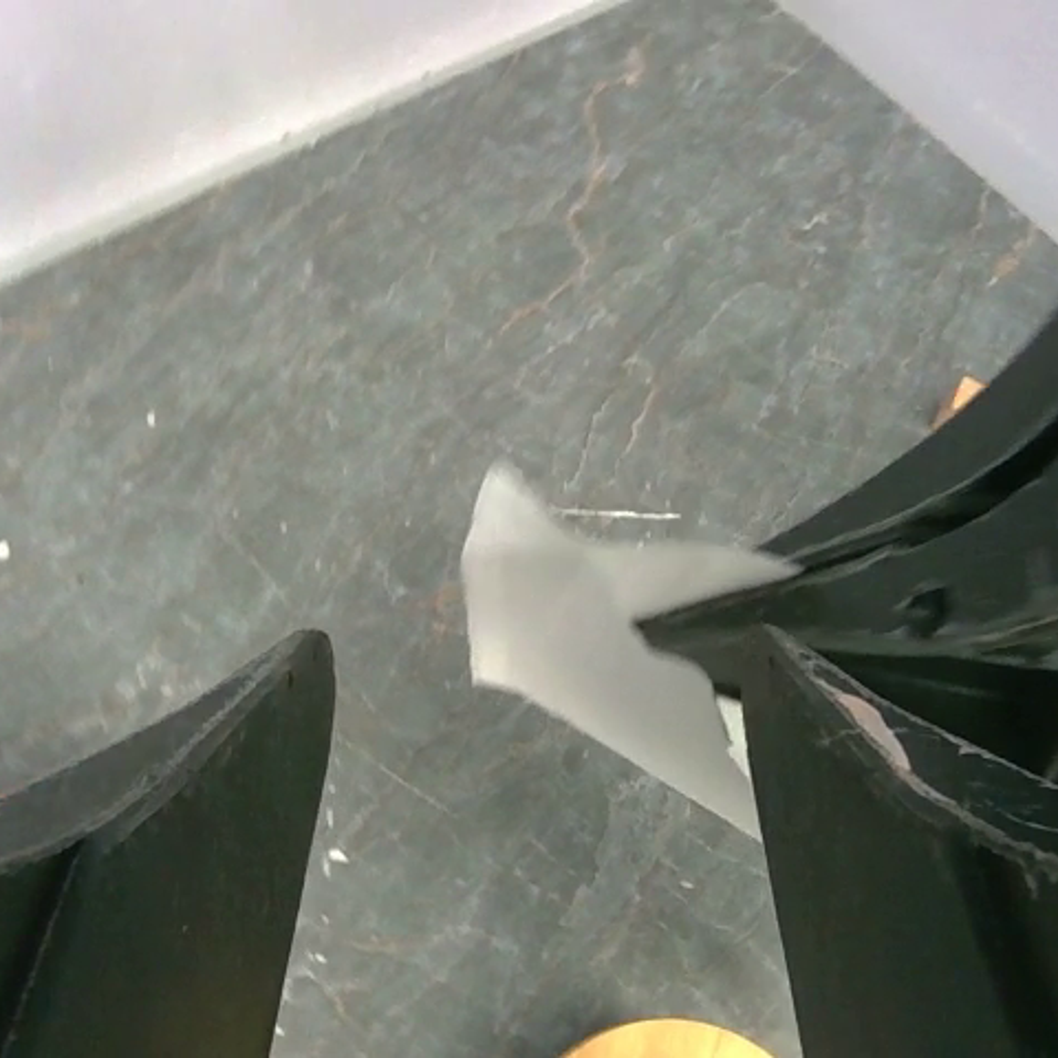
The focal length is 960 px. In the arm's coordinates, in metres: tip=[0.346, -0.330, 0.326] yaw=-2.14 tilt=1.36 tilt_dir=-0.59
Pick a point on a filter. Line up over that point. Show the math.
Filter: pixel (567, 642)
Going straight down, the gripper lands at: (476, 891)
Error right in the picture ≈ 0.010 m
Error up in the picture ≈ 0.015 m
Picture right, in the arm's axes = (cos(yaw), sin(yaw)) = (cos(-2.14), sin(-2.14)) = (-0.539, -0.842)
Picture up, in the arm's axes = (-sin(yaw), cos(yaw)) = (0.842, -0.539)
Move = error right × picture right + error up × picture up = 0.010 × (-0.539, -0.842) + 0.015 × (0.842, -0.539) = (0.007, -0.017) m
Goal = tip + move = (0.346, -0.330) + (0.007, -0.017) = (0.353, -0.347) m
Length of the move = √(0.007² + (-0.017)²) = 0.018 m
Lined up before moving (within 0.02 m)? 0.018 < 0.02, so yes
